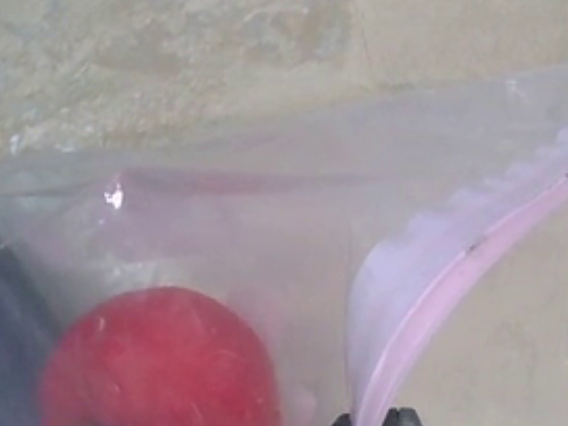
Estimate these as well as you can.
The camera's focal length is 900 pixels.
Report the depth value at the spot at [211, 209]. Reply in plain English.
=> Measured from the camera, the spot at [211, 209] is 396 mm away.
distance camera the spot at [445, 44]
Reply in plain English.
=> The z-distance from the camera to the spot at [445, 44] is 412 mm.
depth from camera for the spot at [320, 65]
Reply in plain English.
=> The scene depth at the spot at [320, 65] is 415 mm.
